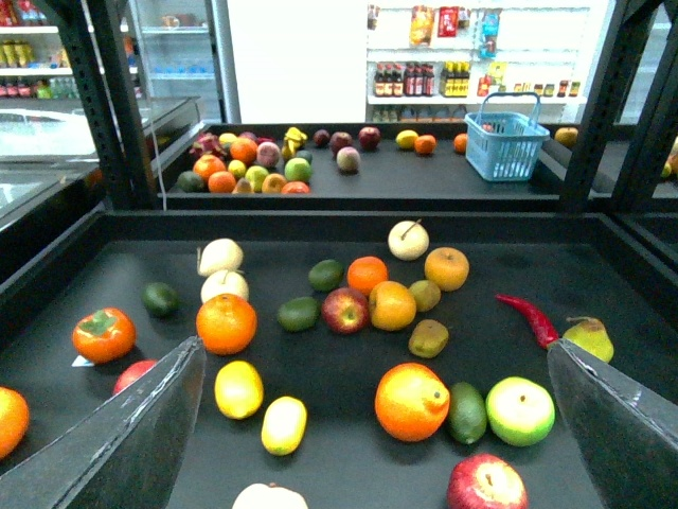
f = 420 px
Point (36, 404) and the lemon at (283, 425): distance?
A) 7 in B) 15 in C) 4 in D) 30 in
B
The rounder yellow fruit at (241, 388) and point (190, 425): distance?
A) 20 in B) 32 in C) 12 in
A
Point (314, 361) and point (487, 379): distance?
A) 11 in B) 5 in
A
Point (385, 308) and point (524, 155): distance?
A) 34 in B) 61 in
A
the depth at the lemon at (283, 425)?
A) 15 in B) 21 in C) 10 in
B
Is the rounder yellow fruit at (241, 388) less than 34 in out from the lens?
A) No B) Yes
B
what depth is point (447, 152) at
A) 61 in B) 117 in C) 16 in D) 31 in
A
